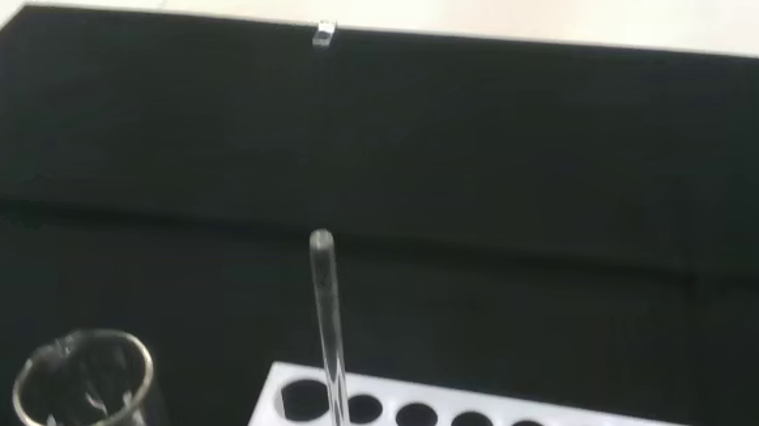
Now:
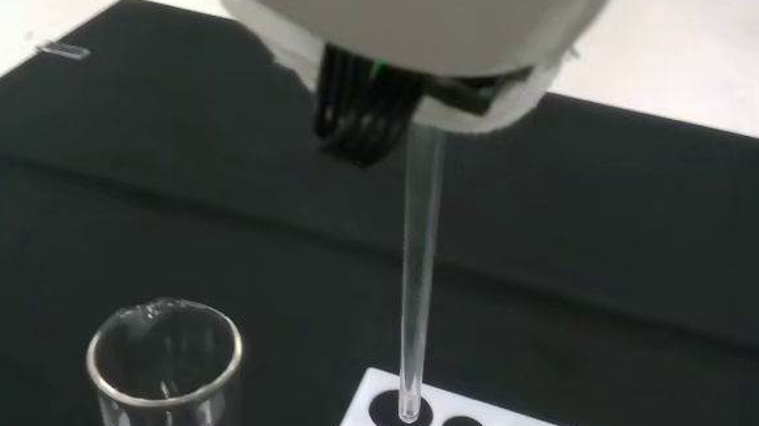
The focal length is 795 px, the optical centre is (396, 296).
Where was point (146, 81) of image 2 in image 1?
[57, 91]
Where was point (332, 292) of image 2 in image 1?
[255, 279]
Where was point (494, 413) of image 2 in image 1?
[390, 387]
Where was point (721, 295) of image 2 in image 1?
[623, 221]
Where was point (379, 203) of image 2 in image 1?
[294, 181]
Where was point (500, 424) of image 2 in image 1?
[395, 396]
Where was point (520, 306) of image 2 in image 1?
[434, 263]
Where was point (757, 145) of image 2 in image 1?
[658, 58]
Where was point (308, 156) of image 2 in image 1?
[222, 143]
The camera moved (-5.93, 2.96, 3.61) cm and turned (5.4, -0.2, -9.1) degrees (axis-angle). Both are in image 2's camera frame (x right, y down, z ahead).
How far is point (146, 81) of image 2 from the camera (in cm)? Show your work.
In image 1: (57, 91)
Lens distortion: small
Corrected for the turn = (57, 91) rotated by (-5.4, 0.2, 9.1) degrees = (98, 120)
Shift in x = 98 - 146 = -48 px
Pixels from centre = 98 - 396 = -298 px
Depth = (focal length × move right - pixels from centre × move ahead) / shift = (795 × (-5.93) - (-298) × 3.61) / (-48) = (-4714.35 - (-1075.78)) / (-48) = -3638.57 / (-48) = 75.8 cm
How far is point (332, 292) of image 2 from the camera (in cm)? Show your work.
In image 1: (255, 279)
Lens distortion: small
Corrected for the turn = (255, 279) rotated by (-5.4, 0.2, 9.1) degrees = (256, 332)
Shift in x = 256 - 332 = -76 px
Pixels from centre = 256 - 396 = -140 px
Depth = (focal length × move right - pixels from centre × move ahead) / shift = (795 × (-5.93) - (-140) × 3.61) / (-76) = (-4714.35 - (-505.4)) / (-76) = -4208.95 / (-76) = 55.4 cm
